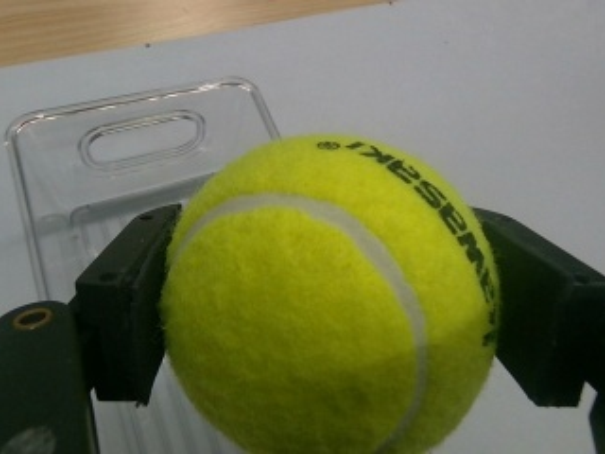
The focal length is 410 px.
Input: Estimate how far from the lens the surface at x=329, y=186 is.
Output: 0.059 m
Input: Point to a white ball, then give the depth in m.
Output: not visible
Input: The surface at x=481, y=139 — depth?
Output: 0.305 m
Input: How far is the yellow-green tennis ball seen at x=329, y=303 located from the surface at x=40, y=218?
Output: 0.204 m
